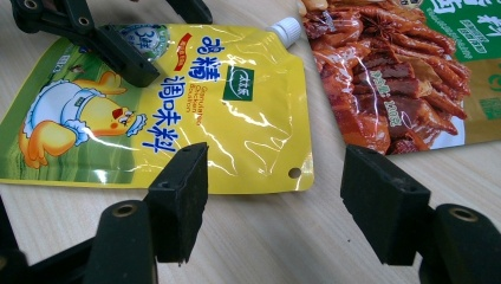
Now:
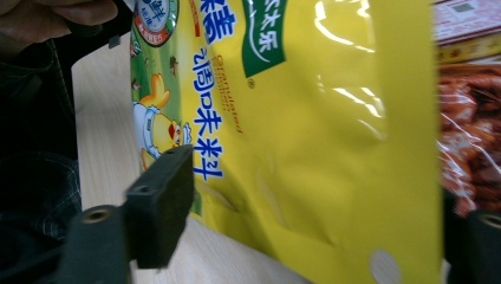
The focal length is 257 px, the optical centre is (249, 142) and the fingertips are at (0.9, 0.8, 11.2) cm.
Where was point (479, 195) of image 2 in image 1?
[355, 91]
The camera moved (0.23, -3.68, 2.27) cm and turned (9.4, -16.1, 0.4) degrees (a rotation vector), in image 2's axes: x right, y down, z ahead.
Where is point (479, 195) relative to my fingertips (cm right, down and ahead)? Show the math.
Match in image 1: (355, 91)
Lens distortion: small
With the camera's turn undone = (355, 91) rotated by (-9.4, 16.1, -0.4) degrees = (450, 128)
Disparity in y = 128 − 195 = -67 px
Pixels from centre = 128 − 142 = -14 px
Depth = (focal length × move down − pixels from centre × move ahead) / disparity = (257 × (-3.68) − (-14) × 2.27) / (-67) = (-945.76 − (-31.78)) / (-67) = -913.98 / (-67) = 13.6 cm
Right of the camera = (x − centre x) × depth / focal length = (479 − 249) × 13.6 / 257 = 12.2 cm
Down from the camera = (y − centre y) × depth / focal length = (195 − 142) × 13.6 / 257 = 2.8 cm
Offset = (right, down, depth) − fingertips = (12.2, 2.8, 13.6) − (0.9, 0.8, 11.2) = (11.3, 2.0, 2.4) cm
Would closing now pinch that exact spot? no
